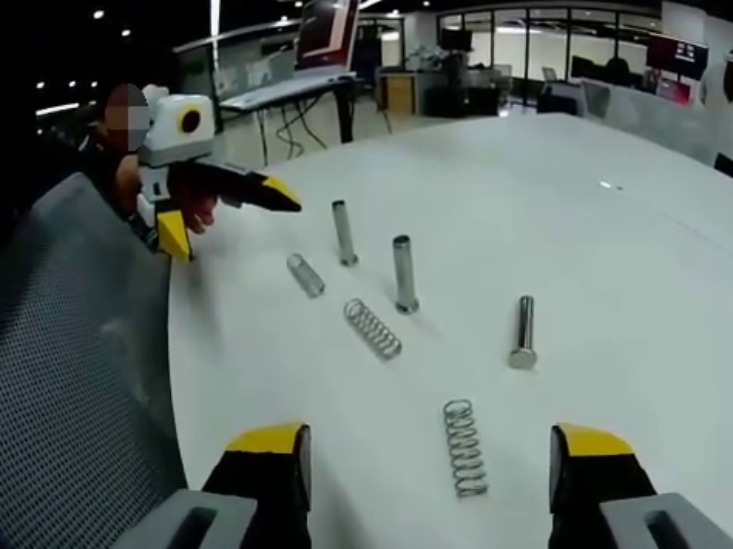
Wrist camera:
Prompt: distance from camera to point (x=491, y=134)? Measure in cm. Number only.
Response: 65.1

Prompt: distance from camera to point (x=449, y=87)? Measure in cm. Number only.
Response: 410.8

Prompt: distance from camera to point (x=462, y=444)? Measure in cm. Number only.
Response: 14.7

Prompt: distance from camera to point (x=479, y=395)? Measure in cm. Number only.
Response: 16.9

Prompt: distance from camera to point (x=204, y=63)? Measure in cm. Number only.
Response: 413.0

